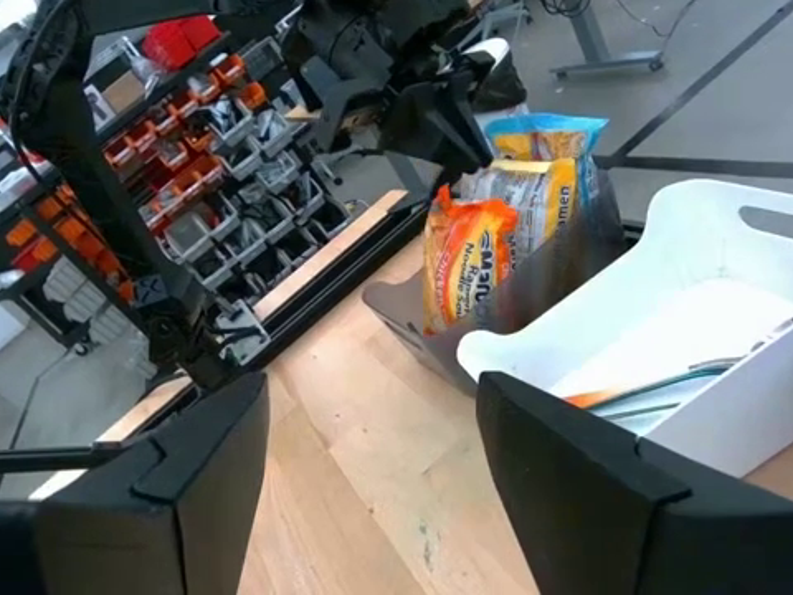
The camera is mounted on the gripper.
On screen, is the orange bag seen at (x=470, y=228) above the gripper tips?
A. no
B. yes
B. yes
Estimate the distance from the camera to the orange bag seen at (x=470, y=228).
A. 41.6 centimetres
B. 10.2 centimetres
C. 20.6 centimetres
A. 41.6 centimetres
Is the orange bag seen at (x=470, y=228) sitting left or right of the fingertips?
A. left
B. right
B. right
